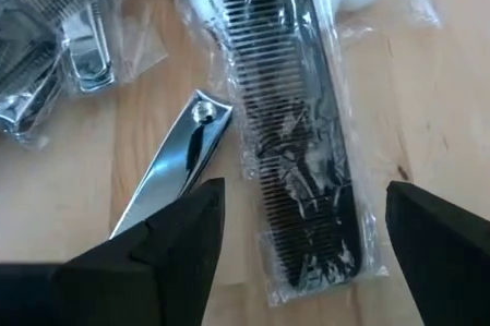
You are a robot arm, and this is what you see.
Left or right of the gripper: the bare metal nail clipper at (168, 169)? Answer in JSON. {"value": "left"}
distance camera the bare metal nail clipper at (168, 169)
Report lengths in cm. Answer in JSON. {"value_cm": 12}
